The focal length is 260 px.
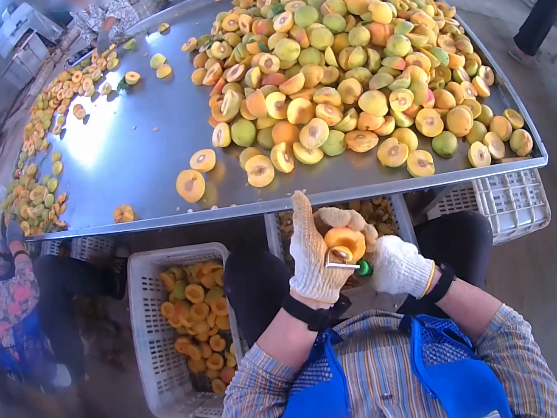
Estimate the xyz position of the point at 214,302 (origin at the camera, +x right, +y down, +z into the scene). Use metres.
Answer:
(-0.209, 0.297, 0.779)

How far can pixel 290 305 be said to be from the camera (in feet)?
1.083

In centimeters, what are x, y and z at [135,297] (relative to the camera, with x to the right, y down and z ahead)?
(-44.8, 27.6, 68.4)

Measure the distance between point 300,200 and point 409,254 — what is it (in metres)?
0.179

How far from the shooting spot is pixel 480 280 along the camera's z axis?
373 mm

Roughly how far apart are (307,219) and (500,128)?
546 mm

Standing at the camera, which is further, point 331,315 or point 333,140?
point 333,140

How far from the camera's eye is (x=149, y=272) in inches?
30.81

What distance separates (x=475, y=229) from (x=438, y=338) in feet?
0.771

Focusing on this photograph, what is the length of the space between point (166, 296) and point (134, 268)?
0.611 feet

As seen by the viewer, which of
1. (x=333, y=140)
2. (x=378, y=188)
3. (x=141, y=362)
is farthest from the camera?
(x=141, y=362)

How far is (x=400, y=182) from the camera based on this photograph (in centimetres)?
44.2

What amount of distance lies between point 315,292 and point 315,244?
6.2 cm

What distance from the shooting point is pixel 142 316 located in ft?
2.256

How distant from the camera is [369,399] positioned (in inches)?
8.41

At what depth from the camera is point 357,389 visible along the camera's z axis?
0.237 m

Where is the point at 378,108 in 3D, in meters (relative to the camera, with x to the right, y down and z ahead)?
(0.204, -0.207, 0.482)

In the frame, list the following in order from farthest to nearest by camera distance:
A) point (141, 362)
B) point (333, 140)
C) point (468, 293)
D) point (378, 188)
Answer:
point (141, 362), point (333, 140), point (378, 188), point (468, 293)

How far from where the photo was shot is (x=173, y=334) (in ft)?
2.670

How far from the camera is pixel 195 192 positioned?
0.553 metres

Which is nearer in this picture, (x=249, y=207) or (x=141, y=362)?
(x=249, y=207)

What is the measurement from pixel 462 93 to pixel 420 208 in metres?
0.460
